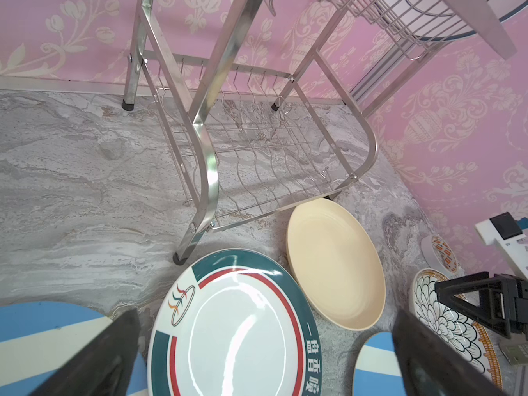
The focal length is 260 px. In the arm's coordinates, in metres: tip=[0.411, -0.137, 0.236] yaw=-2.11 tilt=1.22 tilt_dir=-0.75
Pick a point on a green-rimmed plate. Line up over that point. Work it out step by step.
Green-rimmed plate: at (236, 344)
Where the gripper would land: (147, 378)
Offset right in the picture ≈ 0.092 m
Offset up in the picture ≈ 0.034 m
Picture right, in the arm's axes = (cos(yaw), sin(yaw)) = (cos(-2.11), sin(-2.11)) = (-0.513, -0.858)
Picture up, in the arm's axes = (-sin(yaw), cos(yaw)) = (0.858, -0.513)
Move = offset right * picture right + offset up * picture up = 0.092 * (-0.513, -0.858) + 0.034 * (0.858, -0.513) = (-0.018, -0.096) m
New position = tip + move = (0.411, -0.137) + (-0.018, -0.096) = (0.393, -0.233) m
Distance to move = sqrt((-0.018)^2 + (-0.096)^2) = 0.098 m
Lined up to begin with (within 0.02 m)? 0.098 >= 0.02, so no
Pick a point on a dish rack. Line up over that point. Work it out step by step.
Dish rack: at (259, 157)
Where the gripper would land: (147, 378)
Offset right in the picture ≈ 0.118 m
Offset up in the picture ≈ 0.319 m
Picture right, in the arm's axes = (cos(yaw), sin(yaw)) = (cos(-2.11), sin(-2.11)) = (-0.513, -0.858)
Picture up, in the arm's axes = (-sin(yaw), cos(yaw)) = (0.858, -0.513)
Move = offset right * picture right + offset up * picture up = 0.118 * (-0.513, -0.858) + 0.319 * (0.858, -0.513) = (0.213, -0.265) m
New position = tip + move = (0.411, -0.137) + (0.213, -0.265) = (0.624, -0.402) m
Distance to move = sqrt(0.213^2 + (-0.265)^2) = 0.340 m
Lined up to begin with (within 0.02 m)? 0.340 >= 0.02, so no
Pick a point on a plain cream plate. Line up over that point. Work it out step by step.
Plain cream plate: at (332, 254)
Where the gripper would land: (147, 378)
Offset right in the picture ≈ 0.266 m
Offset up in the picture ≈ 0.173 m
Picture right, in the arm's axes = (cos(yaw), sin(yaw)) = (cos(-2.11), sin(-2.11)) = (-0.513, -0.858)
Picture up, in the arm's axes = (-sin(yaw), cos(yaw)) = (0.858, -0.513)
Move = offset right * picture right + offset up * picture up = 0.266 * (-0.513, -0.858) + 0.173 * (0.858, -0.513) = (0.012, -0.317) m
New position = tip + move = (0.411, -0.137) + (0.012, -0.317) = (0.423, -0.454) m
Distance to move = sqrt(0.012^2 + (-0.317)^2) = 0.317 m
Lined up to begin with (within 0.02 m)? 0.317 >= 0.02, so no
